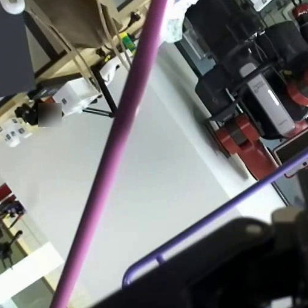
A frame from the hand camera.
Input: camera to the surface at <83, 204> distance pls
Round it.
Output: About 254 centimetres from the camera.
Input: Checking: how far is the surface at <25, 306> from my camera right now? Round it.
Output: It's about 444 centimetres away.
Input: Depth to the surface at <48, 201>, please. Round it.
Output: 261 centimetres from the camera.
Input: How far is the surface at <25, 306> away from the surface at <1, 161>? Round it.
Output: Just about 229 centimetres.
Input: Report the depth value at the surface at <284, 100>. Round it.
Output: I'd estimate 233 centimetres.
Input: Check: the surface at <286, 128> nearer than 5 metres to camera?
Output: yes
